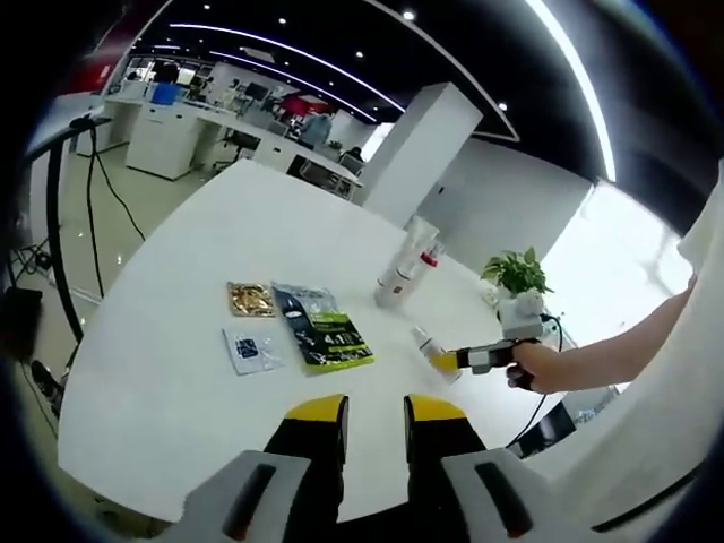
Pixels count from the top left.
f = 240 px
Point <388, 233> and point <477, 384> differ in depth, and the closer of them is point <477, 384>.
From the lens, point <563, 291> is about one hundred ninety-three centimetres away.
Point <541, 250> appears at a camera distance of two hundred twenty-two centimetres.
